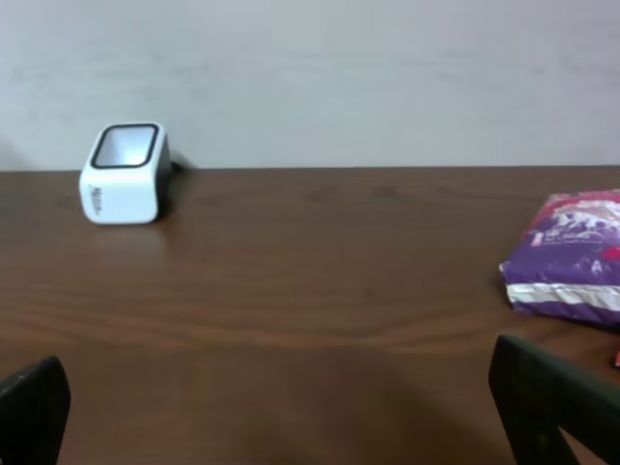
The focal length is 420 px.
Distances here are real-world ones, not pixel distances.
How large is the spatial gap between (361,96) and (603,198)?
0.305m

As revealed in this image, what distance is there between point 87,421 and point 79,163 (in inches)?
18.12

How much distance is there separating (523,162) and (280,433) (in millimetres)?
521

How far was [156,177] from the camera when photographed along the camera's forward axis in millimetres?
466

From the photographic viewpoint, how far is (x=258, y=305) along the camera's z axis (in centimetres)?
36.4

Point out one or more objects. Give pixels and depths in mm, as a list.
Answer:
- purple packet (606, 256): 303 mm
- scanner (127, 173): 447 mm

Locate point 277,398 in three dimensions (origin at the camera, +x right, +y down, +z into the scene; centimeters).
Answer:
(-2.3, 11.3, 28.4)

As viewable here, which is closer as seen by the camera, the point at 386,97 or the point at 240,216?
the point at 240,216

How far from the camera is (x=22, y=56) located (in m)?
0.524

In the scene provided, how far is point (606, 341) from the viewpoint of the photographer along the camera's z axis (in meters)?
0.336

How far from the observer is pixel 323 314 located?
1.170ft

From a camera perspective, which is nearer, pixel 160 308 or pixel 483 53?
pixel 160 308

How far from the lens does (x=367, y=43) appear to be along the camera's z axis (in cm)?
52.6

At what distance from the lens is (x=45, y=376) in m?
0.080

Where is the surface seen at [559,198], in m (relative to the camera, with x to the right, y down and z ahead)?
(0.212, -0.029, 0.379)

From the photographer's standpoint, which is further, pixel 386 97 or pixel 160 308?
pixel 386 97

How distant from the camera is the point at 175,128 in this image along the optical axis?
1.898 feet
